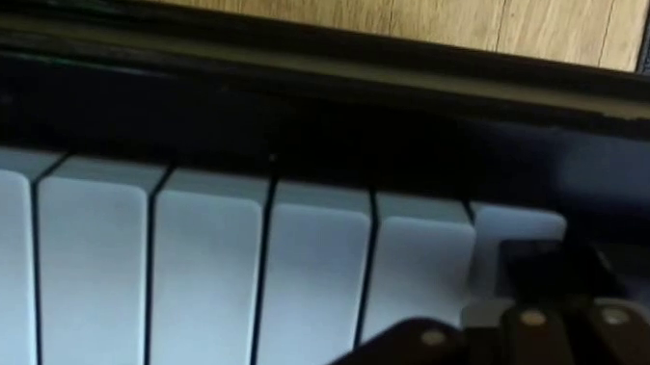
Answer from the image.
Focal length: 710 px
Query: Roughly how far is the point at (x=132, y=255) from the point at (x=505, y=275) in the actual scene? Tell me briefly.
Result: approx 8.1cm
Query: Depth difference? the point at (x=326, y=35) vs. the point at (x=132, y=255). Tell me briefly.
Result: 5.0cm, approximately.
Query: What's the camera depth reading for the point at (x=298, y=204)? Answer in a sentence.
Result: I'd say 15.5cm.
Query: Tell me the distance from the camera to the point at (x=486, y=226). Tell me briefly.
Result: Roughly 16.2cm.
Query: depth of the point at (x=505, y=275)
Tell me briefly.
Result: Somewhere near 15.1cm.
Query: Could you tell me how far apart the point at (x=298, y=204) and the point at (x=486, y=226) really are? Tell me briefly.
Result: 4.4cm
